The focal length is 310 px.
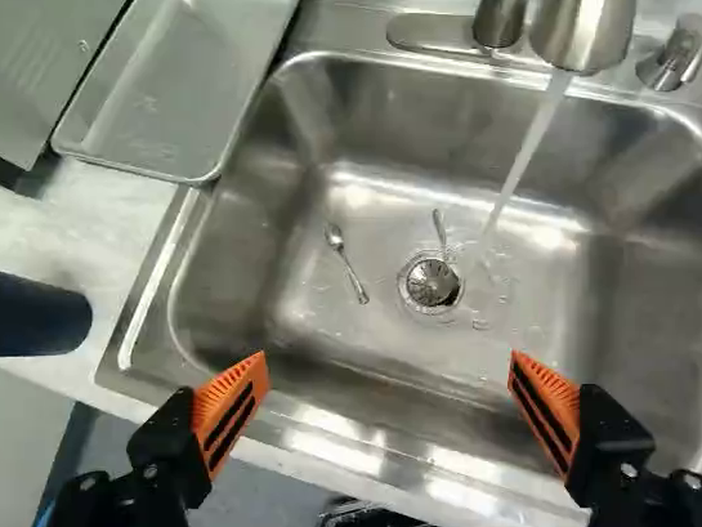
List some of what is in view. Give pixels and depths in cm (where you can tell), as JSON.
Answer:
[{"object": "faucet", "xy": [585, 18], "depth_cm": 14.7}, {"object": "cup", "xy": [19, 311]}, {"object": "sink", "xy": [412, 133], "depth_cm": 46.8}, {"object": "metal tray", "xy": [182, 70], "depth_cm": 44.2}]

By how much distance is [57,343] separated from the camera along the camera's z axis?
32.9 centimetres

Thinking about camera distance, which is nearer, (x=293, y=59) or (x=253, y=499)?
(x=293, y=59)

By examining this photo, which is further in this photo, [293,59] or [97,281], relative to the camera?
[293,59]

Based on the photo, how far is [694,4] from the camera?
0.309 m

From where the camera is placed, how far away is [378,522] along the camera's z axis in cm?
87.9

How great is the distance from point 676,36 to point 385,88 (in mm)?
315

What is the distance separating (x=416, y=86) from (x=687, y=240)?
0.365m

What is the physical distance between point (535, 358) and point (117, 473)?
1.474 meters

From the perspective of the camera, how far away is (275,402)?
296 mm

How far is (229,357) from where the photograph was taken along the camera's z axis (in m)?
0.376

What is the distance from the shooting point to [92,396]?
0.336 meters

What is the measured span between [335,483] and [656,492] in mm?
250

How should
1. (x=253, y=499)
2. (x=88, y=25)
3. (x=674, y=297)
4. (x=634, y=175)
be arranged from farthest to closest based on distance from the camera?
(x=253, y=499), (x=88, y=25), (x=634, y=175), (x=674, y=297)

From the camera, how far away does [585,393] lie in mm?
113

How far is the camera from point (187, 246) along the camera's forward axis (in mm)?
370

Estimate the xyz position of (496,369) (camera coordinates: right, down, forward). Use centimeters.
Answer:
(23.1, 16.8, 45.5)

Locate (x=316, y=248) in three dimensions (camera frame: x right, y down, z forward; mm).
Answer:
(-60, -26, 563)
